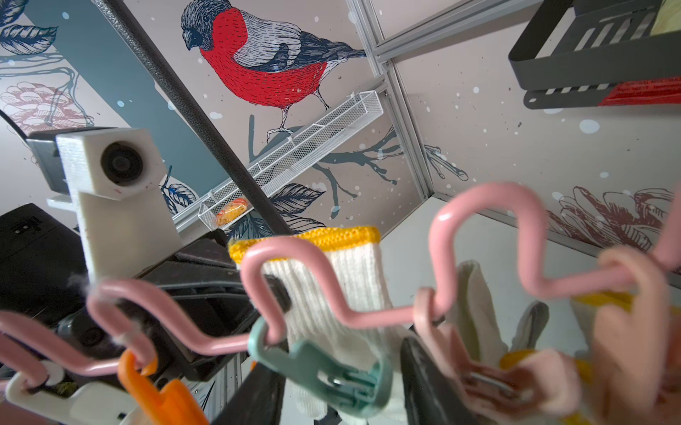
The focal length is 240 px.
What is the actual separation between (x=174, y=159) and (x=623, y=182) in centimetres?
81.8

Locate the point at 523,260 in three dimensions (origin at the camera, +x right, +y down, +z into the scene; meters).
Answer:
(0.051, 0.013, 0.067)

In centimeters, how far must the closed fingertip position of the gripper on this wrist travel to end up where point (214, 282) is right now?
7.1

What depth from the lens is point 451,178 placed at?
70.2 centimetres

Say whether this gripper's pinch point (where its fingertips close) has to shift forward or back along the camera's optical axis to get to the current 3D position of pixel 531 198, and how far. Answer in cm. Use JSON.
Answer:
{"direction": "back", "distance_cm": 3.7}

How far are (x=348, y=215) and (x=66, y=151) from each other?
64.0cm

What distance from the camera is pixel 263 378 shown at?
0.241 feet

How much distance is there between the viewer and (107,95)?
0.446 meters

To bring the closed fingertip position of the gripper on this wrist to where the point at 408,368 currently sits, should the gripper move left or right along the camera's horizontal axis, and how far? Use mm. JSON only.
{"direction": "right", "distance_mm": 23}

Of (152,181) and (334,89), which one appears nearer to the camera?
(152,181)

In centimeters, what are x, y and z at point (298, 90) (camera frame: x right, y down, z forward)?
(-10.5, -26.9, 57.6)

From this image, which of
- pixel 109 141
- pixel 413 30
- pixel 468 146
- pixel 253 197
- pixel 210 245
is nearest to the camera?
pixel 109 141

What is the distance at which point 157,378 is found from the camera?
13.1 centimetres

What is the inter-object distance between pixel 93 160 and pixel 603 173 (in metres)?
0.614

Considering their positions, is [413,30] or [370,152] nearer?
[413,30]

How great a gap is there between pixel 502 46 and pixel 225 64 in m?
0.528

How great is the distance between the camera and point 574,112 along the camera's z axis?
38.0 cm

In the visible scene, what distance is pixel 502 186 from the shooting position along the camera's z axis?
5.9 centimetres

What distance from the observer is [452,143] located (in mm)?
626

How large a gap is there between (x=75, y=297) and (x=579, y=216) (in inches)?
27.45

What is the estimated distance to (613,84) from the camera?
201 mm

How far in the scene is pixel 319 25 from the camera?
0.553m

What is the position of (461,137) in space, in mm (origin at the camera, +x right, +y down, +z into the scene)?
(295, -168, 590)

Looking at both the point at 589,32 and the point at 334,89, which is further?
the point at 334,89

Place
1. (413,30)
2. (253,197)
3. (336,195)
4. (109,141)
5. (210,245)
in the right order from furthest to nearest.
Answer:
(336,195) > (413,30) > (253,197) > (210,245) > (109,141)

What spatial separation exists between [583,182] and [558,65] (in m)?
0.324

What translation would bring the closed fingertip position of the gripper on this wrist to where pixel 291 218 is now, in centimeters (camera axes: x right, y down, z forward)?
(-14.0, -3.0, 56.5)
